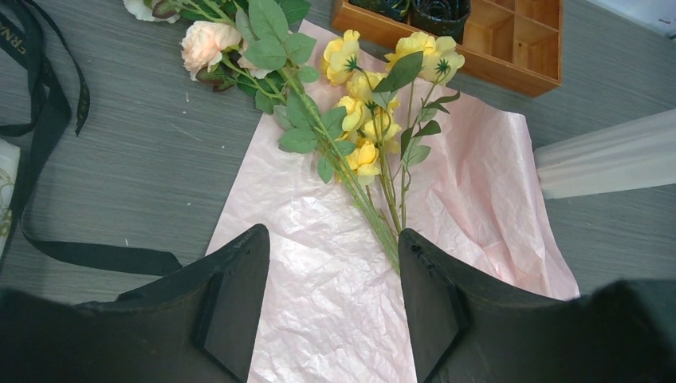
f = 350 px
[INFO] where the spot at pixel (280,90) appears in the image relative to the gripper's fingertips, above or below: above
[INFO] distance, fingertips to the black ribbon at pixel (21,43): 39.6 cm
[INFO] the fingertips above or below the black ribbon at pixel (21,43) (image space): below
